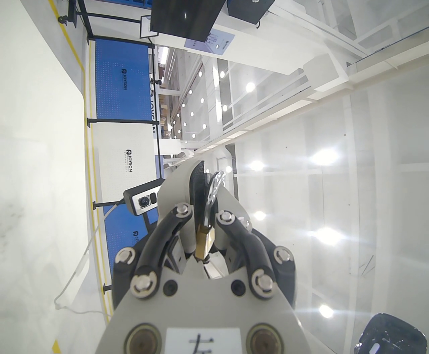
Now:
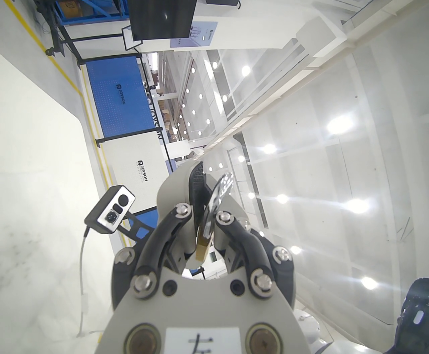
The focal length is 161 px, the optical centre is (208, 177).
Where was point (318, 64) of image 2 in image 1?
[317, 97]
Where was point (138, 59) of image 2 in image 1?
[149, 49]
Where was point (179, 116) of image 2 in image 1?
[177, 114]
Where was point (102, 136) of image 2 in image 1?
[94, 116]
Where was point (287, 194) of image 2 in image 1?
[264, 212]
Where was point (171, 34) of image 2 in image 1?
[187, 34]
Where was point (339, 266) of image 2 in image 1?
[300, 289]
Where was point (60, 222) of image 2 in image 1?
[45, 198]
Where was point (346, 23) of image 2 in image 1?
[350, 66]
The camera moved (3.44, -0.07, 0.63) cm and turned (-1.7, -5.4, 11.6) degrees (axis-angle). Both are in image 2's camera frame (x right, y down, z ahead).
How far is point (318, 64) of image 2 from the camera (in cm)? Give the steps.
In image 1: (317, 97)
Lens distortion: too large to triangulate
Depth by eye: about 371.7 cm
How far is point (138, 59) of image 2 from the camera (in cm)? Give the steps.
In image 1: (149, 49)
Lens distortion: too large to triangulate
Depth by eye: about 307.0 cm
